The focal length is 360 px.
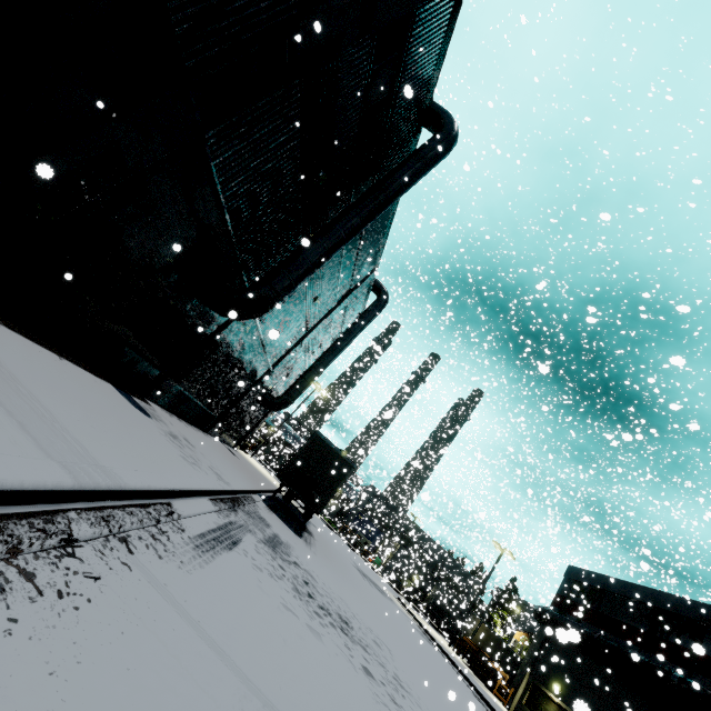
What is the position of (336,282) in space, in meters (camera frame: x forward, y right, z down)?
(20.31, -1.11, -4.16)

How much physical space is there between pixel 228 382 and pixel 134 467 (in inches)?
504

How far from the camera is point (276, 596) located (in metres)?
6.32

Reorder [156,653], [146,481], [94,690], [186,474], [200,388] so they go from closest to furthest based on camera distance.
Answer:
1. [94,690]
2. [156,653]
3. [146,481]
4. [186,474]
5. [200,388]

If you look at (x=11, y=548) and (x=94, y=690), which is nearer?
(x=94, y=690)

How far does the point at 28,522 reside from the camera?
2.73 meters

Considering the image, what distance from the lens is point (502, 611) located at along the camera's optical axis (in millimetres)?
56188

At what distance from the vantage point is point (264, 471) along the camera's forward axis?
35094 mm

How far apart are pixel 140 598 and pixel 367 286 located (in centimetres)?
2450

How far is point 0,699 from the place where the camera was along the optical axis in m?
1.70

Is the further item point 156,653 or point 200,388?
point 200,388

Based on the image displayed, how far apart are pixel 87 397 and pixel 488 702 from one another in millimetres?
23282

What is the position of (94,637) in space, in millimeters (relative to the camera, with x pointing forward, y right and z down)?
(2451, -1796, 1942)

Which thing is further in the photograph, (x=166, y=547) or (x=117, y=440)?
(x=117, y=440)

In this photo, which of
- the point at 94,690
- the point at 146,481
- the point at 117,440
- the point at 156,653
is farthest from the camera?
the point at 117,440

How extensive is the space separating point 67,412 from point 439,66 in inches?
605

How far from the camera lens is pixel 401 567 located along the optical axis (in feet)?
181

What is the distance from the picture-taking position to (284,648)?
477 centimetres

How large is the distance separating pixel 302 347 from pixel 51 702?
22.1 metres

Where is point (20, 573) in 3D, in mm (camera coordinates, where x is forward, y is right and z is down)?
(2408, -2269, 1479)

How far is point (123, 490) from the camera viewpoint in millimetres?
4219

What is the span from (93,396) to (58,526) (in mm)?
4575

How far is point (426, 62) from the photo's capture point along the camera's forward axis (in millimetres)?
12273
